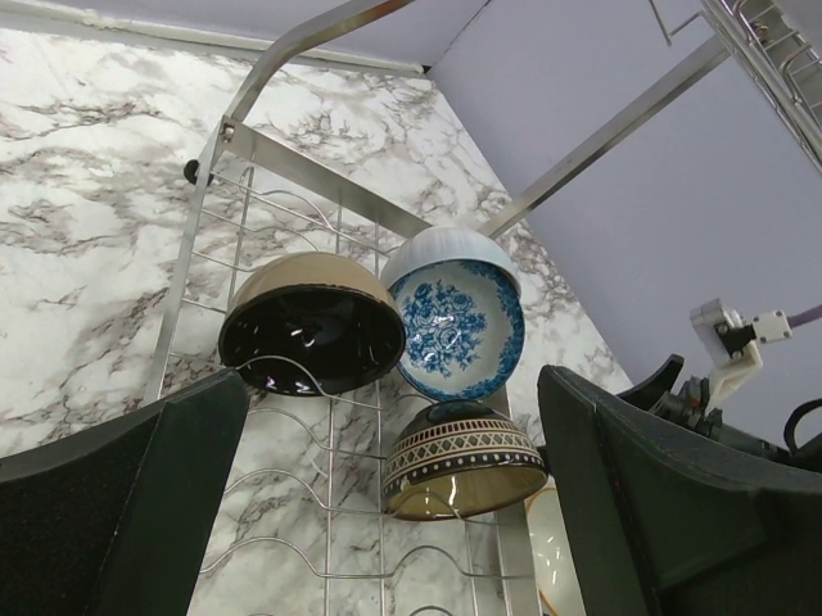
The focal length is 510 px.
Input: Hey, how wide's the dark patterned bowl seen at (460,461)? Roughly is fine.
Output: Close to 96 mm.
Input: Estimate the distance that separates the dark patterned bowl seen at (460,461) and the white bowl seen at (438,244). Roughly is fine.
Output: Roughly 156 mm.
